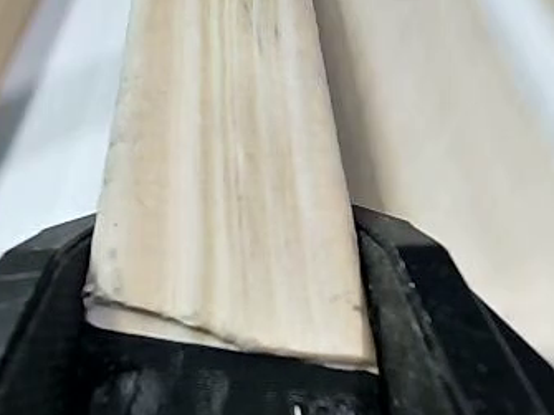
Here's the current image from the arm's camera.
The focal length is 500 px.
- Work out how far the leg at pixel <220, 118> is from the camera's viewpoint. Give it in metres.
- 0.096 metres.
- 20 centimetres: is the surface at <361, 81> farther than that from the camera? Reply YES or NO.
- NO.
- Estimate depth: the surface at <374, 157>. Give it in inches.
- 4.7 inches.
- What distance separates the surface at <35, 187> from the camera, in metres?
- 0.132 metres.
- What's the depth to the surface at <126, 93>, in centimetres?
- 10.1 centimetres.
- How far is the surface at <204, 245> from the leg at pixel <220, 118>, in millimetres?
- 27 millimetres.
